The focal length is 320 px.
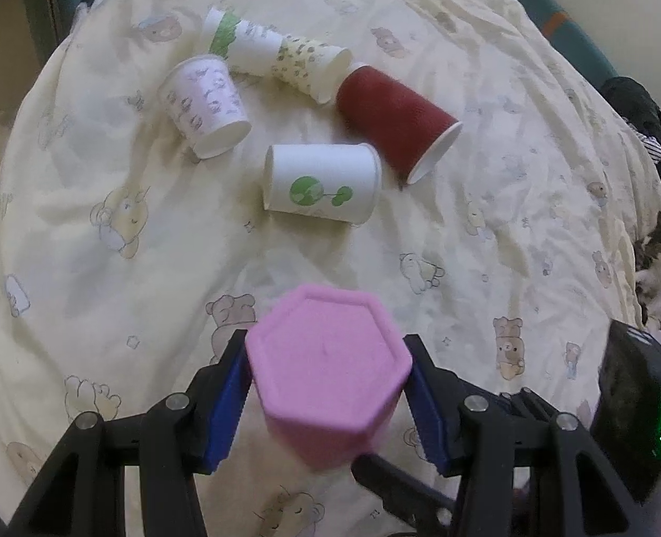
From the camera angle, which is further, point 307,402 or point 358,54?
point 358,54

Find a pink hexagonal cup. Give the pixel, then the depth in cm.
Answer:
[326, 378], 8.7 cm

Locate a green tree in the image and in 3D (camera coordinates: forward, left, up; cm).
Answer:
(316, 187), at (23.3, 1.0, 5.9)

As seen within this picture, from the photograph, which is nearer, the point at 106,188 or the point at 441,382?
the point at 441,382

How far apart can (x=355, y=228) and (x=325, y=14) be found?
352mm

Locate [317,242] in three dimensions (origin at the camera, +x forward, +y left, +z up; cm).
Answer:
(27.8, 1.1, 2.2)

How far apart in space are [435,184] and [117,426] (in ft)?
1.18

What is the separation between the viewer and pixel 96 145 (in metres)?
0.20

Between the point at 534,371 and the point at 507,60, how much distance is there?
2.151 ft

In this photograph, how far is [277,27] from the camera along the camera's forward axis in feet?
1.10

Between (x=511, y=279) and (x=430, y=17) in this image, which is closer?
(x=511, y=279)

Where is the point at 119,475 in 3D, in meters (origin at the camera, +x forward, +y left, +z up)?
(0.058, 0.054, -0.055)

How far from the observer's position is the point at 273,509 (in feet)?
0.59

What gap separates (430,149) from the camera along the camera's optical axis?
0.27 meters

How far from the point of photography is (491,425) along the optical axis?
0.07m

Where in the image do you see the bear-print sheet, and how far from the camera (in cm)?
[60,214], 17.9 cm

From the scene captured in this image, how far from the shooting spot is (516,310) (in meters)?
0.34

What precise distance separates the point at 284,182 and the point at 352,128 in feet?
0.48

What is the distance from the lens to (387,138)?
0.962ft

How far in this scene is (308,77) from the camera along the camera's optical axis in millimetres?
283
